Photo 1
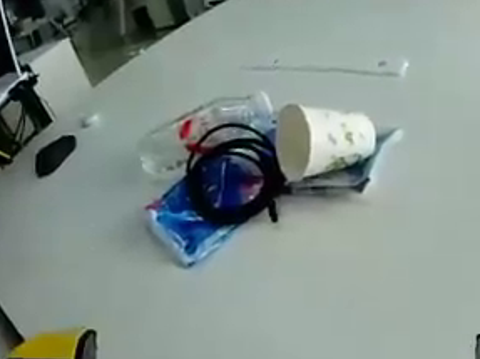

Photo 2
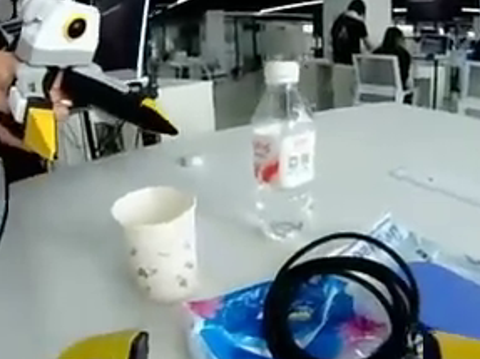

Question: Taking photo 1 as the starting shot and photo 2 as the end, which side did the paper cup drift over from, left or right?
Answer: right

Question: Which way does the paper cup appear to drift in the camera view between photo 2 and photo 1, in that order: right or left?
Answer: right

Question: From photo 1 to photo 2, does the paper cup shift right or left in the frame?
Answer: left

